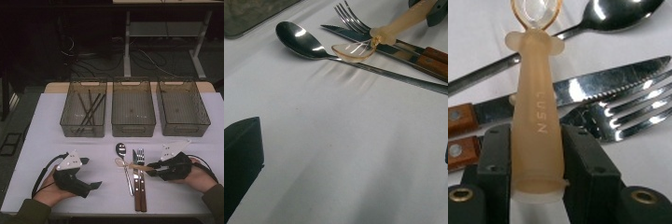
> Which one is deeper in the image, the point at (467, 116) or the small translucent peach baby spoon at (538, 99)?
the point at (467, 116)
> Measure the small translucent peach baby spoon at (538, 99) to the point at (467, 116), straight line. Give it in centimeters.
5.3 cm
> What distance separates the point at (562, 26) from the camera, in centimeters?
18.1 cm
